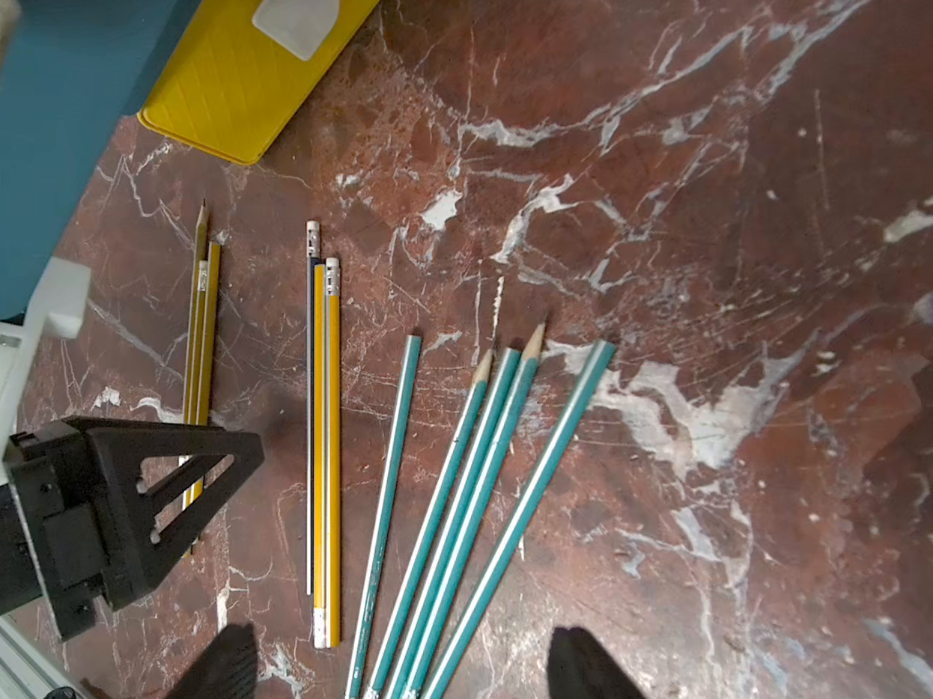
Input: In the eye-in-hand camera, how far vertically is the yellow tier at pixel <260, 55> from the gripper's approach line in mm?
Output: Up by 101 millimetres.
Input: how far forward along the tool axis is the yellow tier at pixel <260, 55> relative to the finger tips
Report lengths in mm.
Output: 227 millimetres.
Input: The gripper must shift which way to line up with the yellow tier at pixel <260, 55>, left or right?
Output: Left.
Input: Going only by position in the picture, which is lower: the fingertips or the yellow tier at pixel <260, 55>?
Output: The fingertips.
